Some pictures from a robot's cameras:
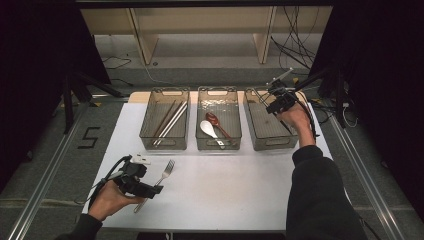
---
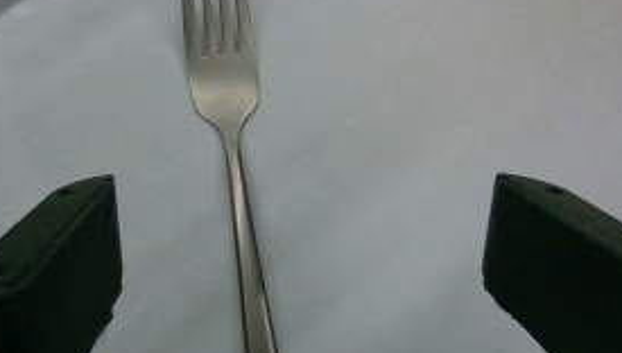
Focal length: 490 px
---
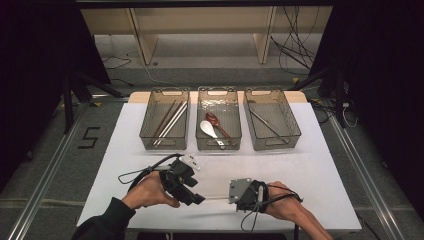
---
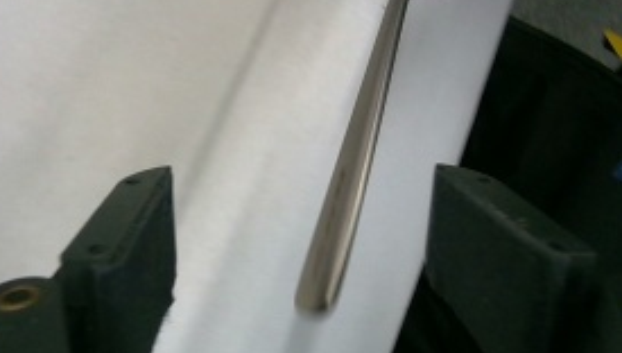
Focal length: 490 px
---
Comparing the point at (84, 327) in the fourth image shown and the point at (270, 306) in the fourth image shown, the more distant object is the point at (270, 306) in the fourth image shown.
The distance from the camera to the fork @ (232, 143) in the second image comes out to 16.2cm.
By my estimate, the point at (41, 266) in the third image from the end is 6.6cm from the camera.
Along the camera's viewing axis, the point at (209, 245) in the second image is 15.5cm out.
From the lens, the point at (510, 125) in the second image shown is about 17.8cm away.
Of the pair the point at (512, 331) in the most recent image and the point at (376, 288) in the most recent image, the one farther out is the point at (376, 288) in the most recent image.
